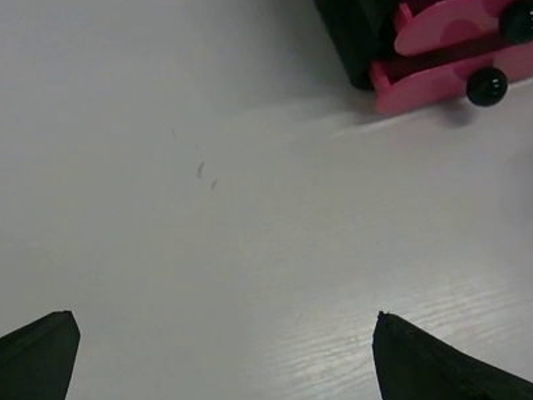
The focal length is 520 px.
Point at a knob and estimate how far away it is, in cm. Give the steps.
Pixel: (487, 87)
Edges: (467, 87), (507, 87)
Apparent span = 507 - 467 = 40 px
Physical span ≈ 3.0 cm
Depth = focal length × physical span / apparent span = 520 × 3.0 / 40 = 39.0 cm
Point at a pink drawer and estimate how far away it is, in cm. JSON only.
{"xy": [457, 13], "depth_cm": 34.2}
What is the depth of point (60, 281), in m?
0.38
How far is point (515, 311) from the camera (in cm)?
39.2
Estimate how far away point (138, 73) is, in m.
0.43
